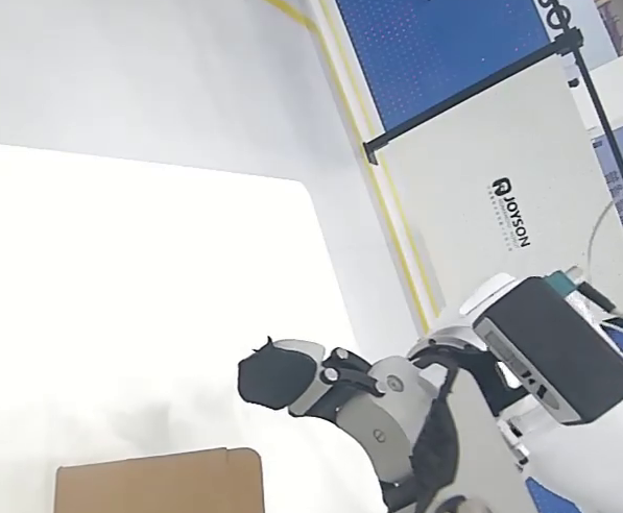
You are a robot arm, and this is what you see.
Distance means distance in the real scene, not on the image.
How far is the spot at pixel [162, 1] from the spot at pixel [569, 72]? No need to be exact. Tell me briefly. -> It's about 7 ft.
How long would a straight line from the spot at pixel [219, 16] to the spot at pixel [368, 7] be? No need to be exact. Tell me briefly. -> My estimate is 5 ft.
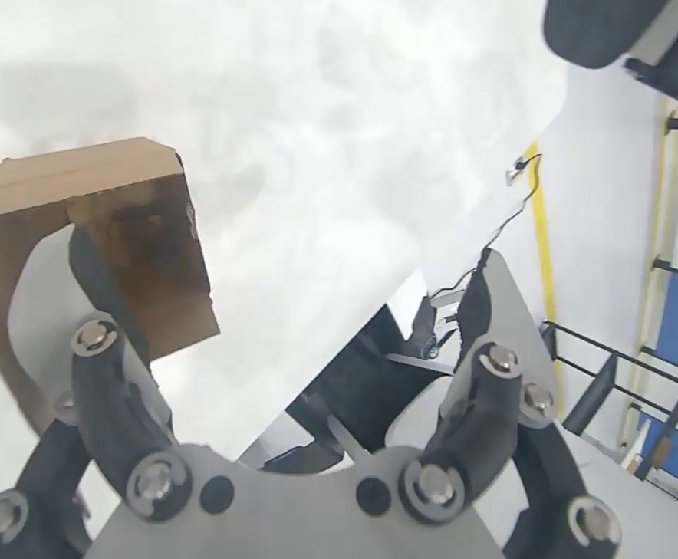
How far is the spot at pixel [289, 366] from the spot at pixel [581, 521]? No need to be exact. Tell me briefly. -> It's about 1 ft.
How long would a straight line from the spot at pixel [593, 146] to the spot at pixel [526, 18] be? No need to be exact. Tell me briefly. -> My estimate is 7 ft.
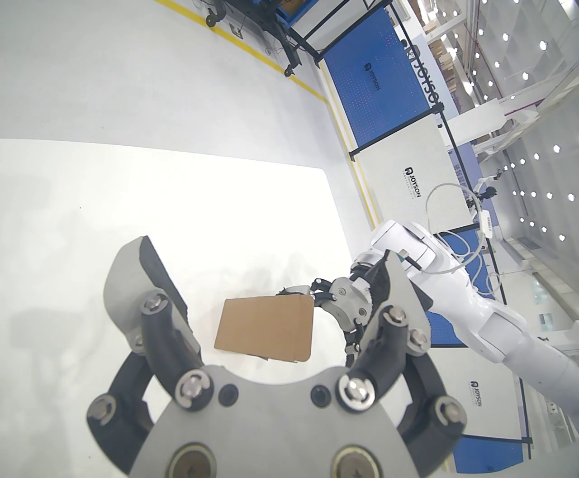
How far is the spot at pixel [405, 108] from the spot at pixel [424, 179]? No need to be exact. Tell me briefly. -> It's about 3 ft.
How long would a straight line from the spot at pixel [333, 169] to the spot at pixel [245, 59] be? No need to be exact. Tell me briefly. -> My estimate is 5 ft.
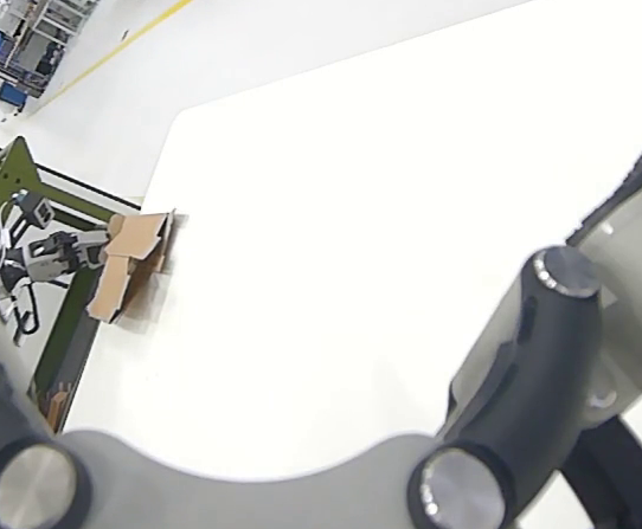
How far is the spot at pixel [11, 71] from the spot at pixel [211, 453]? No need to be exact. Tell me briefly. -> It's about 14 ft.
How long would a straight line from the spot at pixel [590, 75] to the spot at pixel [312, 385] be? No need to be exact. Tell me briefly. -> My estimate is 1 ft.
